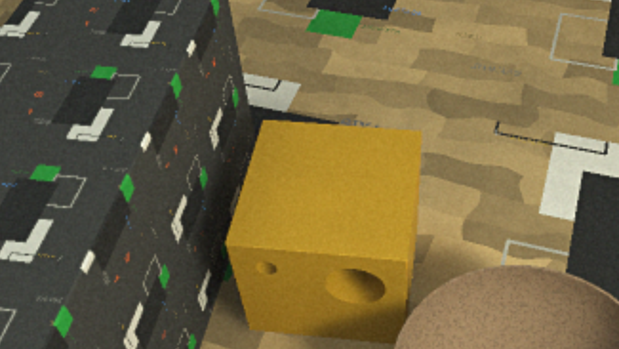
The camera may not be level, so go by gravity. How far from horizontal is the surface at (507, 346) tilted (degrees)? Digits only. 38
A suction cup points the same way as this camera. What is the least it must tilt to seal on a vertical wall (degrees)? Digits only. 47
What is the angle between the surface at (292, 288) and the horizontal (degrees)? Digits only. 90
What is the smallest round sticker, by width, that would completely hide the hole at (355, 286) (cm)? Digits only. 3
